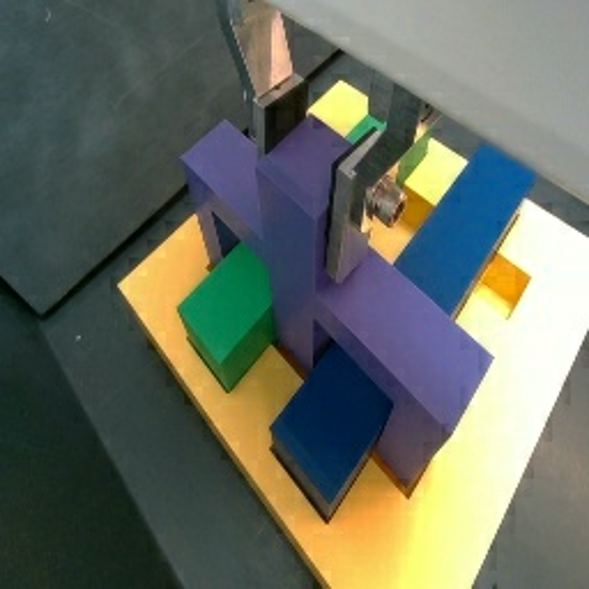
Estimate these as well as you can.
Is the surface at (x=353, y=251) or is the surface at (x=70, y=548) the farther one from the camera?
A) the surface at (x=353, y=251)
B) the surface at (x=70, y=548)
B)
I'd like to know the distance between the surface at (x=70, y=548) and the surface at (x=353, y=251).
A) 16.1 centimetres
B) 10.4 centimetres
A)
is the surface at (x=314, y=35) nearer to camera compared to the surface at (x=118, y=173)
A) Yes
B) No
B)
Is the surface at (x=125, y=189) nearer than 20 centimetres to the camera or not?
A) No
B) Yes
A)
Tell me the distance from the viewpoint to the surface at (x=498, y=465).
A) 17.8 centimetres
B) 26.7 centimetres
A)
